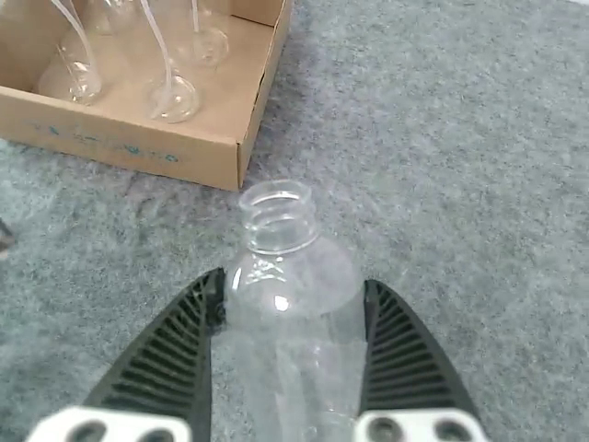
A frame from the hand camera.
Compute the depth of pixel [421, 127] in camera coordinates. Measure in centimetres.
=> 30.3
Determine the distance from pixel [545, 318] to pixel [213, 44]. Measure in centimetres.
=> 29.3
How much greater is the camera distance to pixel [456, 98] than to pixel [351, 207] in centimetres?
=> 5.0
Estimate the camera's range to pixel [327, 153]. Measure in centimetres.
=> 28.5
Next, the distance between pixel [351, 207] and pixel [421, 127]. Measure in centimetres.
=> 8.8
Can you estimate how far pixel [456, 98] is from pixel [89, 71] in centimetres?
=> 26.7
what depth is pixel [545, 318] at
Measure in centimetres.
=> 25.1
i need the depth for pixel [89, 71]
Measure in centimetres.
=> 28.6
